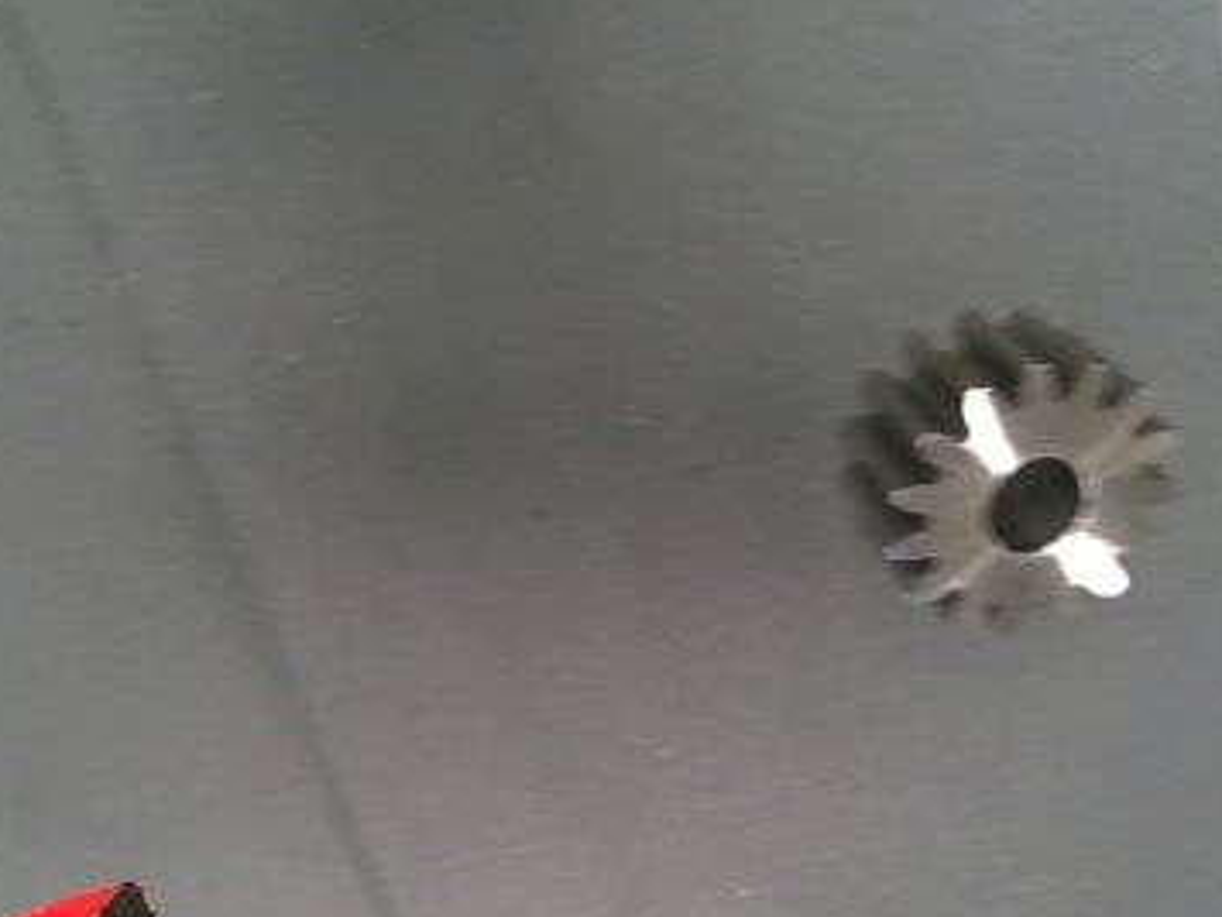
The width of the gear at pixel 1010,468 is 43 millimetres.
The distance from the camera to the gear at pixel 1010,468 is 180 millimetres.
